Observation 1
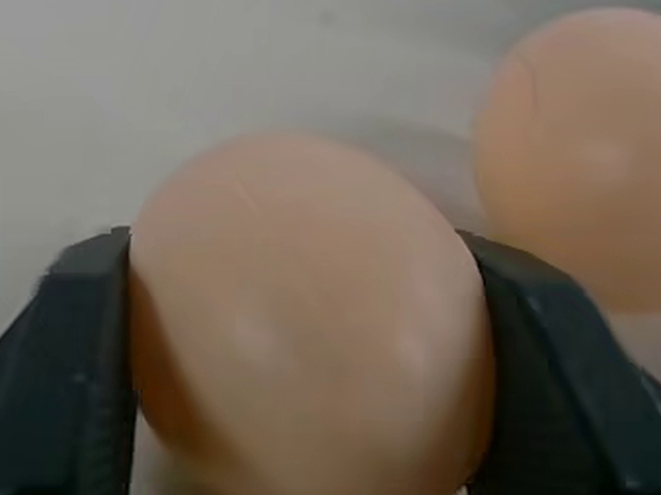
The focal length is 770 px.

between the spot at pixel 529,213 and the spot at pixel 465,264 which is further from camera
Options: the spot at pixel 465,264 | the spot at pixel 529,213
the spot at pixel 529,213
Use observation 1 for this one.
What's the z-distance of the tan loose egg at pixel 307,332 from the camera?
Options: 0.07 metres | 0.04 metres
0.07 metres
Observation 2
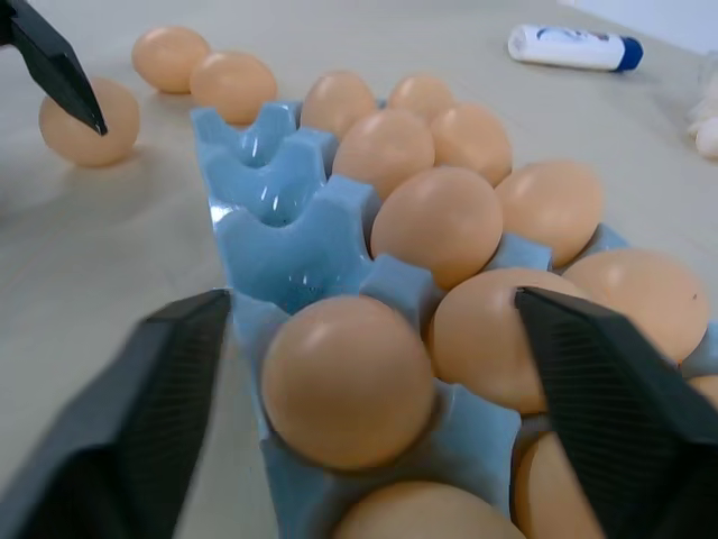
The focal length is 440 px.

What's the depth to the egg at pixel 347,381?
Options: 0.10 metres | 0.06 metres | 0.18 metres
0.10 metres
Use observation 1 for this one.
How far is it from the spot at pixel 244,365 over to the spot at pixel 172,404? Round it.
0.01 metres
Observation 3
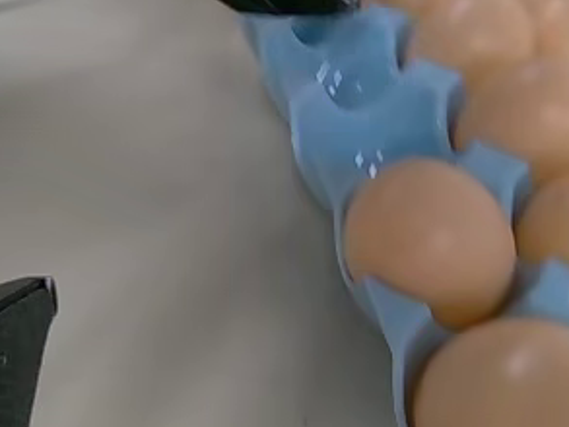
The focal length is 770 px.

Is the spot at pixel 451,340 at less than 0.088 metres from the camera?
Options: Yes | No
No
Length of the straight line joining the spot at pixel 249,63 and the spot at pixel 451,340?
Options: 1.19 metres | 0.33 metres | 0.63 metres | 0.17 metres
0.17 metres
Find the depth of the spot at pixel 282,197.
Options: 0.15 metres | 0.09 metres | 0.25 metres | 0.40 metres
0.25 metres
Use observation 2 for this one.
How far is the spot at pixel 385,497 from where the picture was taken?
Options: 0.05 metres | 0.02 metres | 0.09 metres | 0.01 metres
0.09 metres
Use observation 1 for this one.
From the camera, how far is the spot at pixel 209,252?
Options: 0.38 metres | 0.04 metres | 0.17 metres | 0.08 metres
0.08 metres
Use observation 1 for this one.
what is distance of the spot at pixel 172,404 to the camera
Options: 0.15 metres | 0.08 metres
0.08 metres
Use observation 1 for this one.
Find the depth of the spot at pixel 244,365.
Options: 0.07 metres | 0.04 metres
0.07 metres
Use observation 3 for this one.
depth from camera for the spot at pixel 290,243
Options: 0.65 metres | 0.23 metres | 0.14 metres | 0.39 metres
0.23 metres
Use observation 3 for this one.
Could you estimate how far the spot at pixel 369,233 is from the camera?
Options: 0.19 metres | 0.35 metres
0.19 metres
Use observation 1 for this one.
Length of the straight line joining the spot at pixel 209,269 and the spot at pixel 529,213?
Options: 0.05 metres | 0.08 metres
0.05 metres
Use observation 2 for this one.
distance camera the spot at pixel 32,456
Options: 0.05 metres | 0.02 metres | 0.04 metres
0.05 metres
